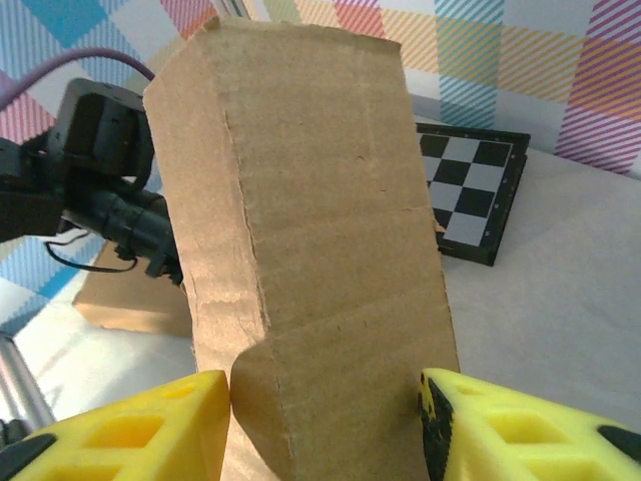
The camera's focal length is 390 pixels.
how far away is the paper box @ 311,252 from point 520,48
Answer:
0.491 m.
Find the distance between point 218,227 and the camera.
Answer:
0.090 m.
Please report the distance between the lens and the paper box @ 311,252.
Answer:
0.088 m.
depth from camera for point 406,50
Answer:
0.569 m.
